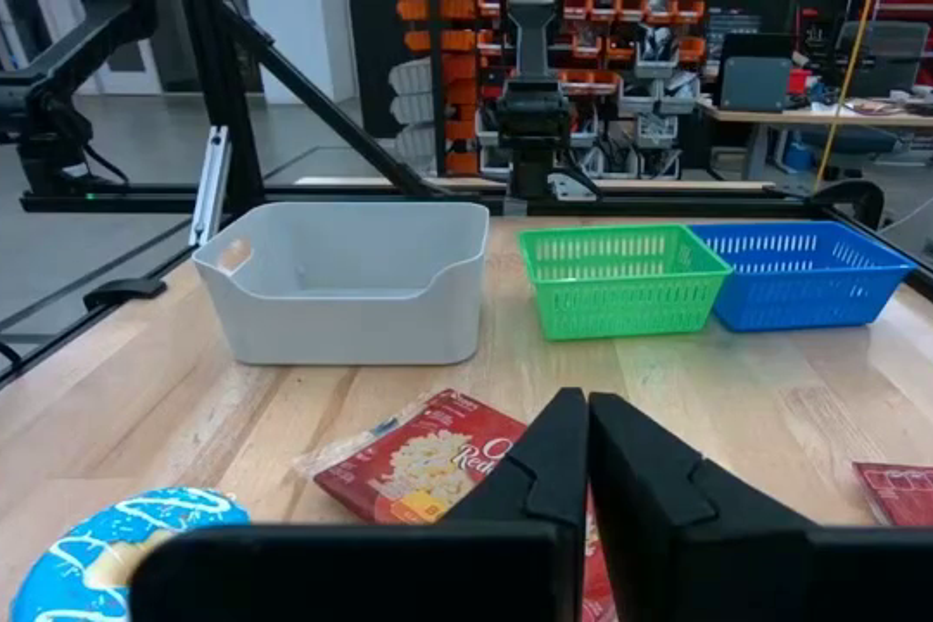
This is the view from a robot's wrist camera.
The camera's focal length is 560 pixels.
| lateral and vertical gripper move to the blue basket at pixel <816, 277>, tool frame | Right: 208 mm / down: 66 mm. |
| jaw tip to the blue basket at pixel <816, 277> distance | 380 mm. |
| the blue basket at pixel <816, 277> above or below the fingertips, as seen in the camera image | Above. |
